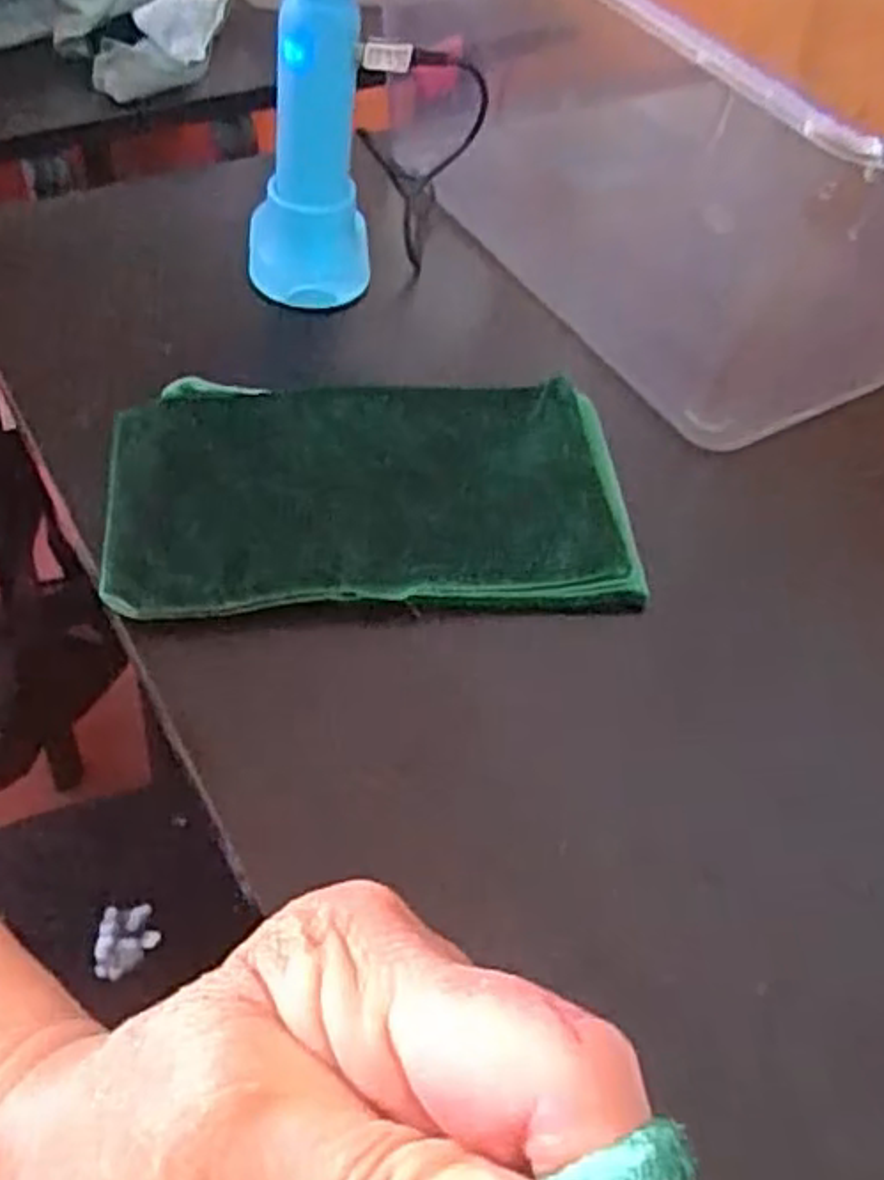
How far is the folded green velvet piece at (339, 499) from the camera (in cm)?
36.3
